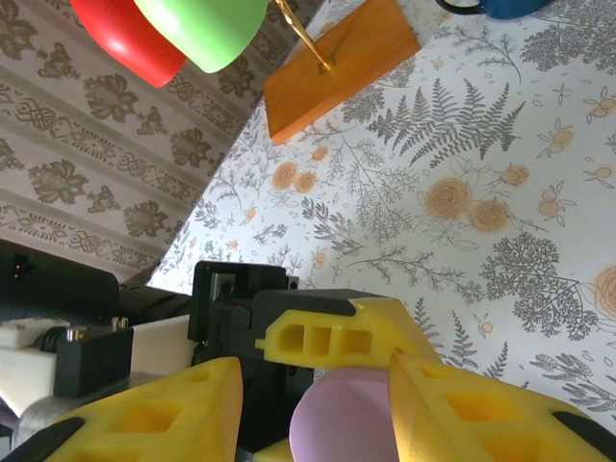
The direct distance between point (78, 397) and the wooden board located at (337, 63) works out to 46 centimeters.
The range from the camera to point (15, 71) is 45 centimeters.
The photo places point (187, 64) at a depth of 57 centimeters.
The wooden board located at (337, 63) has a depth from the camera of 47 centimeters.
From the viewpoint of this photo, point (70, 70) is 48 centimeters away.
